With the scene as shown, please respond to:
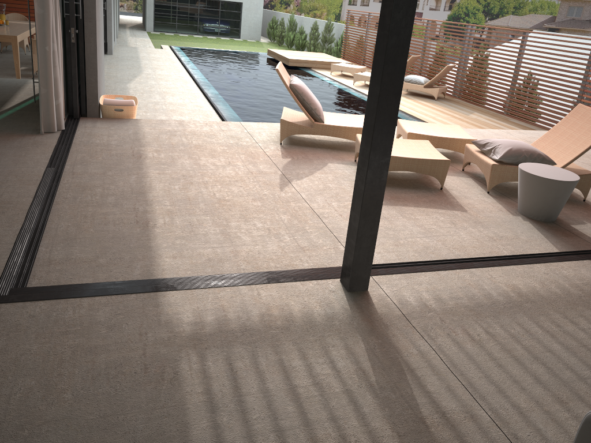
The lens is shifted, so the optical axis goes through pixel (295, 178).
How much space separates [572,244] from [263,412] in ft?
9.71

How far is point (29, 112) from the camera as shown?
19.0 ft

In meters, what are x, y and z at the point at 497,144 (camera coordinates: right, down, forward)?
(1.95, -0.33, 4.93)

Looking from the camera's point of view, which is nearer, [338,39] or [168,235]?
[168,235]

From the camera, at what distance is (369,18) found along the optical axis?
55.3 feet

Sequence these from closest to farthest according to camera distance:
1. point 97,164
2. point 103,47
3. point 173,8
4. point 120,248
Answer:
1. point 120,248
2. point 97,164
3. point 103,47
4. point 173,8

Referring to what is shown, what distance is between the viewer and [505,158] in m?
4.71

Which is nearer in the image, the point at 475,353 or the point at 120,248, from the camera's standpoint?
the point at 475,353

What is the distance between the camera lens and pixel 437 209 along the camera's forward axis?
14.0 ft

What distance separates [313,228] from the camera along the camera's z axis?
3.65m

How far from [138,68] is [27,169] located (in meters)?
8.05

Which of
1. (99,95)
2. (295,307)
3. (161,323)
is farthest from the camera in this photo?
(99,95)

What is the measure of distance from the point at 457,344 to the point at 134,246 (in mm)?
1932

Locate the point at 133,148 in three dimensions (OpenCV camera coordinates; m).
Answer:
(-1.58, -0.30, 4.98)

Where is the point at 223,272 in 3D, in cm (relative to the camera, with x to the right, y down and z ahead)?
(-41, 54, 294)

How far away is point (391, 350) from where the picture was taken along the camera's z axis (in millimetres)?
2389

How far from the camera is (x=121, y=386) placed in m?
2.00

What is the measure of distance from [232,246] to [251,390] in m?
1.29

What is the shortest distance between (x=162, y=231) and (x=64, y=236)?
1.93 ft

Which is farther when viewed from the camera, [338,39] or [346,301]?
[338,39]

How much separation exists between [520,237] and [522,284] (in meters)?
0.84

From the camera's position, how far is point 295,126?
18.3 feet

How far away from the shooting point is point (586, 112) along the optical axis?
5090 mm
